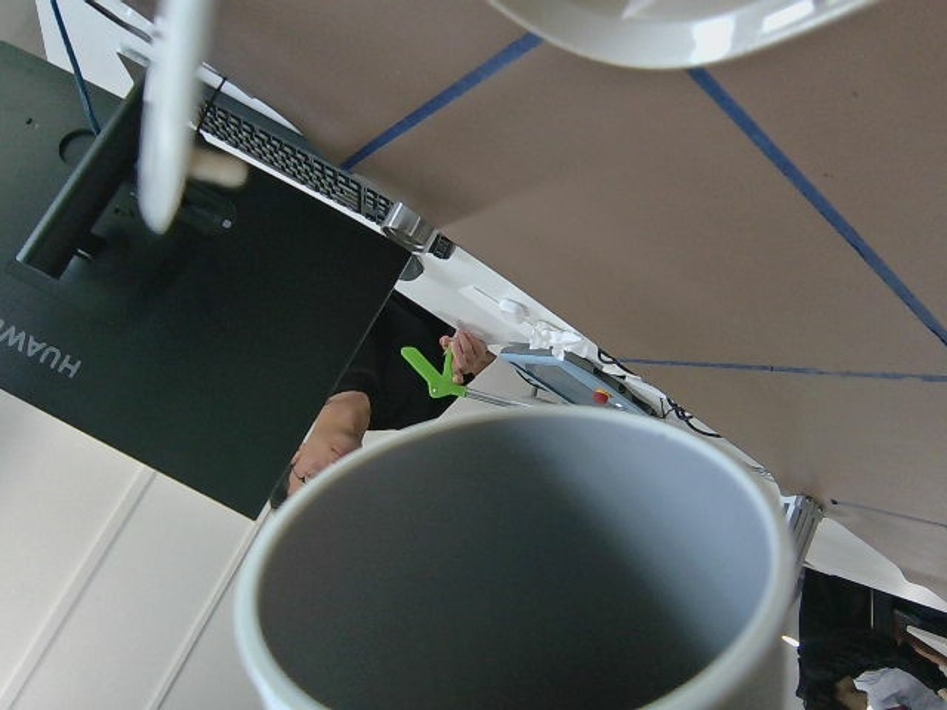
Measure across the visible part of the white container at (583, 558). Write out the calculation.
Real size ~ 8.8 cm
Opposite edges: (249, 558), (789, 558)
Apparent size = 789 - 249 = 540 px
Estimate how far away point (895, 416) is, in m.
0.619
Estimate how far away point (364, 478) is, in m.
0.130
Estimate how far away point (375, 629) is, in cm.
13.0
